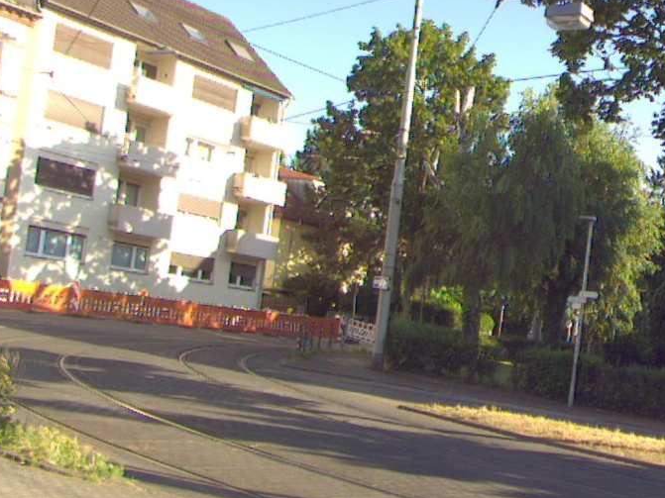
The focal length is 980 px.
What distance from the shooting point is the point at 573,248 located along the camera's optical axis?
3386 centimetres

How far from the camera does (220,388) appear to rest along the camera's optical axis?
18.7 m

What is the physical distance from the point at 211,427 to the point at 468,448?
3.50 meters

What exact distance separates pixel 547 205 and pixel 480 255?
2.42 m

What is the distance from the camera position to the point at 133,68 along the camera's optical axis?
4734cm

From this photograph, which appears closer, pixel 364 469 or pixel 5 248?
pixel 364 469

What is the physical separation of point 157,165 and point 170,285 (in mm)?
5650

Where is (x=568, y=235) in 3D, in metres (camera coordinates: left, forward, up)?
(-8.06, 32.85, 0.51)

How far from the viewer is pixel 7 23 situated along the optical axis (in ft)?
142

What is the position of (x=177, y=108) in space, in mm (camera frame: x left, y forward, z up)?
(6722, 48012, 6125)

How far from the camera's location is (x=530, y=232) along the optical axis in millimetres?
28815

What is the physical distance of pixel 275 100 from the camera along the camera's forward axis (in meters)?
53.4

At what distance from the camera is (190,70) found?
163ft

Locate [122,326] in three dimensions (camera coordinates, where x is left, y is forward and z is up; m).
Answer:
(7.35, 37.94, -2.78)

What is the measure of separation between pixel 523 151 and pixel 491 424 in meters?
13.2

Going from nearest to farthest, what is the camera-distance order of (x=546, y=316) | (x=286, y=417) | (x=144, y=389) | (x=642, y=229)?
(x=286, y=417) → (x=144, y=389) → (x=546, y=316) → (x=642, y=229)

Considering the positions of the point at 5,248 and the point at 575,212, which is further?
the point at 5,248

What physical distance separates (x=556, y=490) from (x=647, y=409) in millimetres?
13114

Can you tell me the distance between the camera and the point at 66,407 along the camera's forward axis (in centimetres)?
1319

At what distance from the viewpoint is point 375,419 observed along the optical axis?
1646 cm

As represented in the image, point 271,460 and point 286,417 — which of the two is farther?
point 286,417

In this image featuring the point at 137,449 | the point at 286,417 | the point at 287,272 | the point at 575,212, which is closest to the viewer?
the point at 137,449

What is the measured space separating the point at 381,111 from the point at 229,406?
28.3 m
